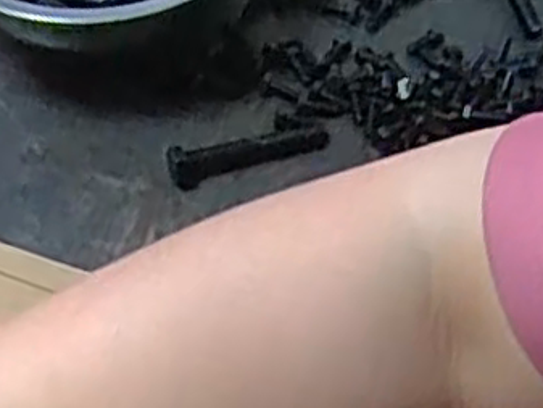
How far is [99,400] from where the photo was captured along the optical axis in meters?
0.287

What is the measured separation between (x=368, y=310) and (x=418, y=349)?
1.8cm

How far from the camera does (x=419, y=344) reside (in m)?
0.283

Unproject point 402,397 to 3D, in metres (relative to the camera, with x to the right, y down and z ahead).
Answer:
(0.036, 0.054, 0.289)

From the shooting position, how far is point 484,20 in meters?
0.541

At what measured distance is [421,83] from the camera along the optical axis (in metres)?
0.502

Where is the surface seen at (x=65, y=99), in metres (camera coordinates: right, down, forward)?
(-0.099, -0.050, 0.489)

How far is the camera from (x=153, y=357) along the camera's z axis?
0.286 metres

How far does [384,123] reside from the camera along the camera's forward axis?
19.20 inches

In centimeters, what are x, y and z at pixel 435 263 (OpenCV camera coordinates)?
(4.3, 1.6, 27.3)

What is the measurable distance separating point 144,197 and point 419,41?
0.170 meters

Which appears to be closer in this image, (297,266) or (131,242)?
(297,266)

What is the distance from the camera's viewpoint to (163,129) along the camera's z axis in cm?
48.2

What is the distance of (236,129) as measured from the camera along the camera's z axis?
18.94 inches

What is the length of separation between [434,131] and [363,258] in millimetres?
217

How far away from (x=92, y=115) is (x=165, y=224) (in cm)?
7.5

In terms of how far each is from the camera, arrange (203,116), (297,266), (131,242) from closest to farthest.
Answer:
(297,266) → (131,242) → (203,116)

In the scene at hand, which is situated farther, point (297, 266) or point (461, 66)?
point (461, 66)

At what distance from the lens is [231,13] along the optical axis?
519mm

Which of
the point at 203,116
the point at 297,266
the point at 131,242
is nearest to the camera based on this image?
the point at 297,266
